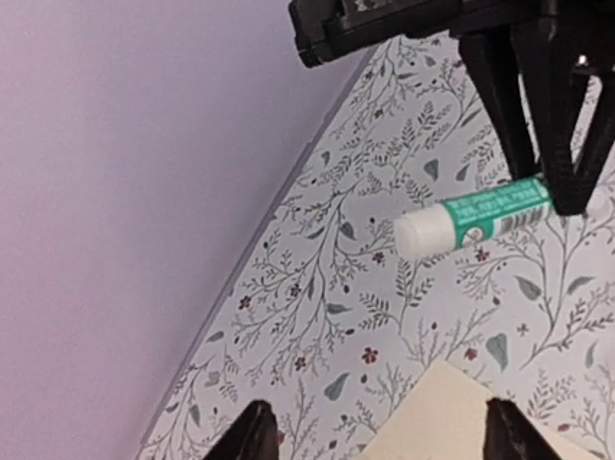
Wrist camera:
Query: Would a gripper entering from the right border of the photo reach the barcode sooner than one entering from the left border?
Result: Yes.
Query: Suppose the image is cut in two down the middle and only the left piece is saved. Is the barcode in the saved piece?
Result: No.
